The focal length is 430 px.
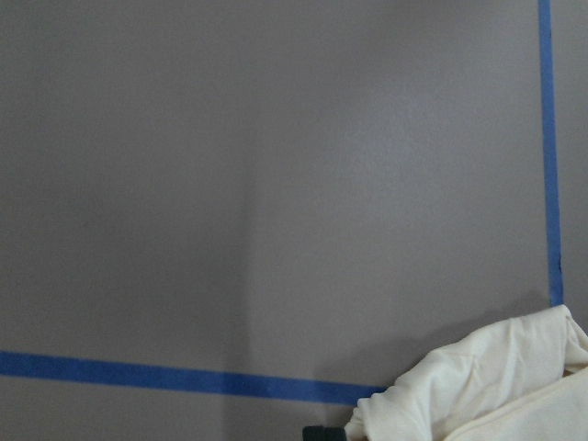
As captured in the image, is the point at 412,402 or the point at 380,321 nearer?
the point at 412,402

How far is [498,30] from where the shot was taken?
285 mm

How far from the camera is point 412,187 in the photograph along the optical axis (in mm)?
248

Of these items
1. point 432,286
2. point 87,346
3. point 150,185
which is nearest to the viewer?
point 87,346

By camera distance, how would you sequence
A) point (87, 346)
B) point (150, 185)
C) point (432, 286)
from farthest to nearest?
point (432, 286)
point (150, 185)
point (87, 346)

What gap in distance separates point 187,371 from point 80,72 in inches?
6.32

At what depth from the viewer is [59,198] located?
20.6 centimetres

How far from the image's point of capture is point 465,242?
248 millimetres

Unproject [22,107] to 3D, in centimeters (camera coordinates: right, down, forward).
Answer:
(-13.4, -5.7, 21.0)

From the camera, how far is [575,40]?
29.8 cm

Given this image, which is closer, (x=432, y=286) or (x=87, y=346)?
(x=87, y=346)

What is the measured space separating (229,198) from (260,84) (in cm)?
6.9

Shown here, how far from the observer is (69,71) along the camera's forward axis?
0.715 ft

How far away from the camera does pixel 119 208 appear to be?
211 mm

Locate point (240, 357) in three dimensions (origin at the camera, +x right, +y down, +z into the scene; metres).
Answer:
(-0.026, 0.066, 0.209)

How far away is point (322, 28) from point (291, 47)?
0.03 meters

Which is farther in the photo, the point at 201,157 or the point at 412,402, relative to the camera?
the point at 201,157

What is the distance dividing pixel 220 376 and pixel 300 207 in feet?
0.31

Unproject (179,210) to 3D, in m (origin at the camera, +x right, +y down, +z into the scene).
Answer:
(-0.058, -0.006, 0.217)

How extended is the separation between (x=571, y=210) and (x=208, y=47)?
9.51 inches

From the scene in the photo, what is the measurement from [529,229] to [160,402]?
0.23 m

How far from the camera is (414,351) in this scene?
22.8cm

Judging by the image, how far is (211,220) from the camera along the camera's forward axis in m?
0.22
